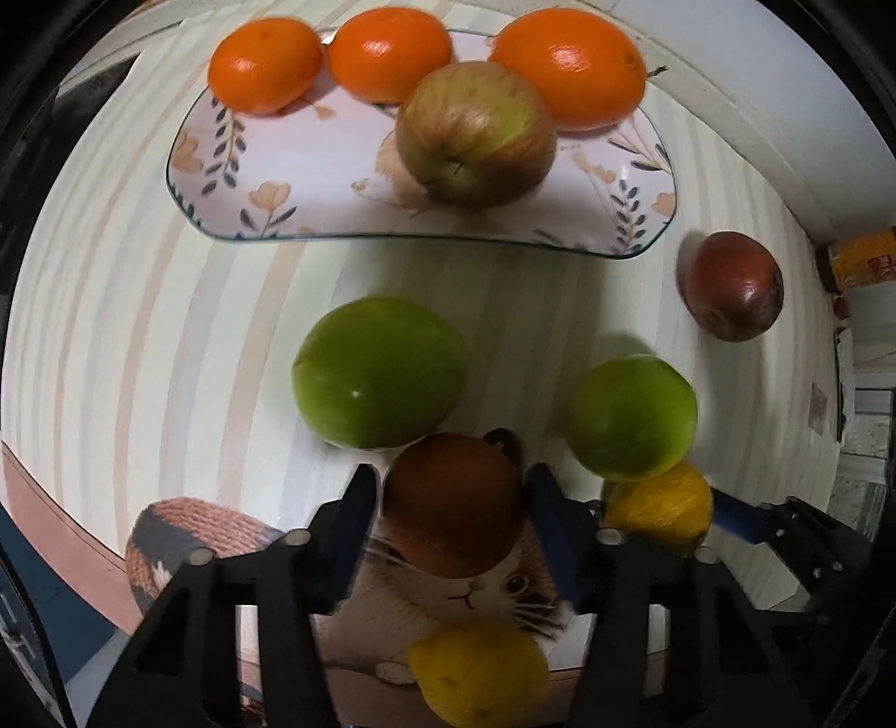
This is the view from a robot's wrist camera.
Someone named the side of the dark red fruit seen at <732, 287> that the apple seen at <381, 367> is on and got it wrong. Which side did they name, left or right? Right
Suppose a bug flipped the camera feed horizontally. Would the dark red fruit seen at <732, 287> then show up to the right or left of the apple? Left
